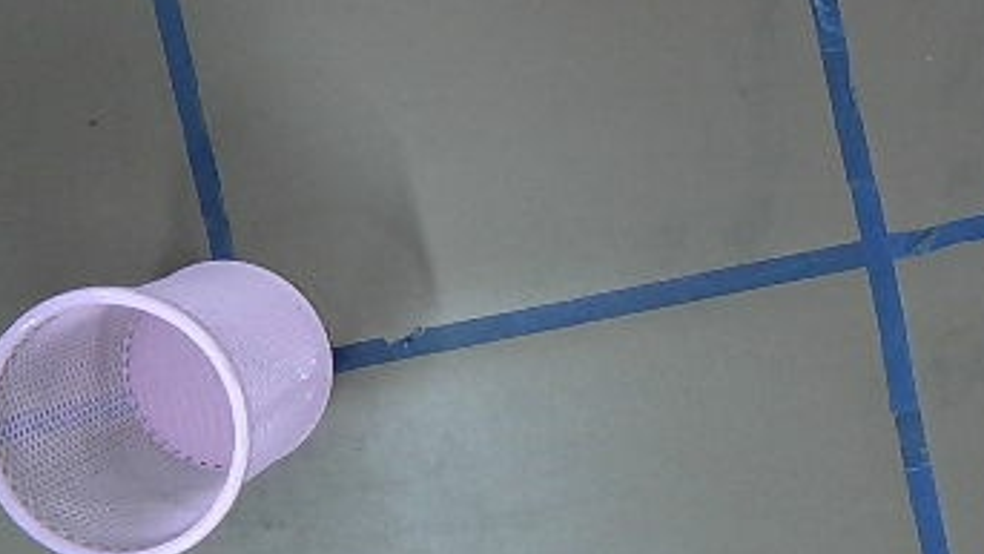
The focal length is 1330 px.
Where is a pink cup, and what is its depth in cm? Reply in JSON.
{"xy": [133, 406], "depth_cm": 51.0}
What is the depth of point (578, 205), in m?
0.50
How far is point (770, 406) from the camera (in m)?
0.51
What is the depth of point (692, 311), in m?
0.51
